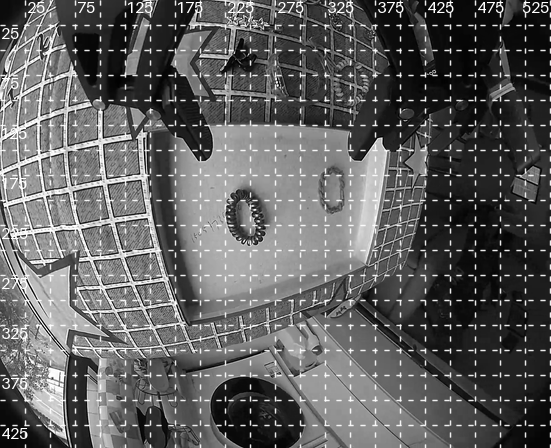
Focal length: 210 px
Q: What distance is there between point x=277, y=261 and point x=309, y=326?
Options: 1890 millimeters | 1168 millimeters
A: 1168 millimeters
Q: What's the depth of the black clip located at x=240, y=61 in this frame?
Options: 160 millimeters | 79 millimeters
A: 160 millimeters
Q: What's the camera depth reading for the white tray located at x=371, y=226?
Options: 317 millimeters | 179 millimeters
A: 317 millimeters
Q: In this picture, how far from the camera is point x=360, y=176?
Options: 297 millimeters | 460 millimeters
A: 297 millimeters
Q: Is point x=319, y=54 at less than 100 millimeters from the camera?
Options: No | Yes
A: No
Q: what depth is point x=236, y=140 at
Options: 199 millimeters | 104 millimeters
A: 199 millimeters
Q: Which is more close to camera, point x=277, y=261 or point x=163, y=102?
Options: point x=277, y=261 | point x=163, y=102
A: point x=163, y=102
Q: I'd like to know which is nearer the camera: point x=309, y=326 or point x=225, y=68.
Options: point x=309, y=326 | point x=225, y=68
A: point x=225, y=68
